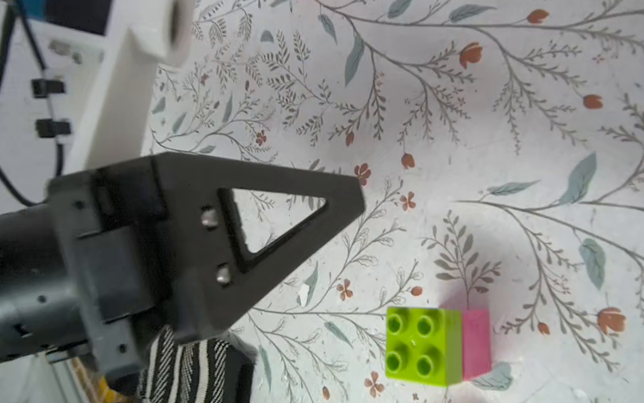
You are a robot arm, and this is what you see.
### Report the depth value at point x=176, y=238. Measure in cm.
14 cm or so.

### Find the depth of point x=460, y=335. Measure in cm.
Its depth is about 19 cm.

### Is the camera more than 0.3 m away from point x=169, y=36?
No.

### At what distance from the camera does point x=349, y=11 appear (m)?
The camera is 0.34 m from point x=349, y=11.

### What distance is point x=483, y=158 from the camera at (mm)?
Maybe 242 mm.

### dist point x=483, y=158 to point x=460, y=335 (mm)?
Estimated: 105 mm.

